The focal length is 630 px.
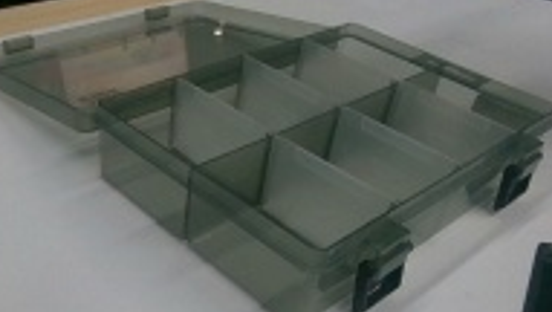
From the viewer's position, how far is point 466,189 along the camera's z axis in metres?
0.297

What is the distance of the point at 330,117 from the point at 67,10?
0.908 ft

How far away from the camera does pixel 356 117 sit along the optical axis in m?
0.307

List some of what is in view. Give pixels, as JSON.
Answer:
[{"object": "box", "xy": [322, 157]}]

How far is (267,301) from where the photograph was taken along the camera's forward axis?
0.805 ft

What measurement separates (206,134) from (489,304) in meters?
0.143

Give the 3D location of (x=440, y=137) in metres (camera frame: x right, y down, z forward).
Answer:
(0.080, -0.008, 0.337)

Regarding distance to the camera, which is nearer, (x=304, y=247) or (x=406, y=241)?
(x=304, y=247)

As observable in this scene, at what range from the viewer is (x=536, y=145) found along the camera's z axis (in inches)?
13.00

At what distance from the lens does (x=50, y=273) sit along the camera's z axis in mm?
239

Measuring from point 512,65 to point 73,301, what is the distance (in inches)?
15.58

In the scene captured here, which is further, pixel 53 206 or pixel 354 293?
pixel 53 206

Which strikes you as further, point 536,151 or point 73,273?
point 536,151

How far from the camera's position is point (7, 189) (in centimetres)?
27.9

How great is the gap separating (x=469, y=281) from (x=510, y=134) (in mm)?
74

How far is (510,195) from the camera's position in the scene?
1.085 feet

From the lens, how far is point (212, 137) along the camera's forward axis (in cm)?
30.1

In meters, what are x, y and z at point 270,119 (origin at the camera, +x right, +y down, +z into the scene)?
(-0.005, -0.019, 0.340)
